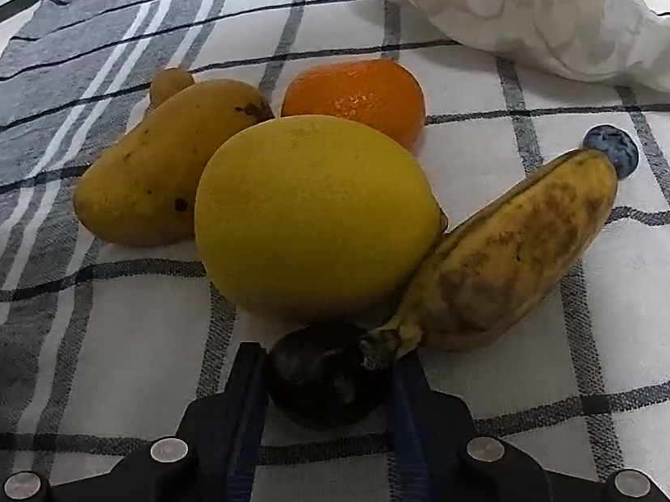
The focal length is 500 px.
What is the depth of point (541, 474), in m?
0.065
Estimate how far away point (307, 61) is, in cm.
23.1
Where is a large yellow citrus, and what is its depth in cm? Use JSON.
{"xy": [314, 227], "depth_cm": 10.6}
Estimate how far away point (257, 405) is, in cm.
9.7
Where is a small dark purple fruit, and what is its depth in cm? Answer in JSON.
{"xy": [328, 378], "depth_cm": 10.5}
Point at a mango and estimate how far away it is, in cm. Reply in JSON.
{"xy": [165, 171], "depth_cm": 14.8}
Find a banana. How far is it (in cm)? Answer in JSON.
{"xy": [516, 260], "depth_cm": 11.5}
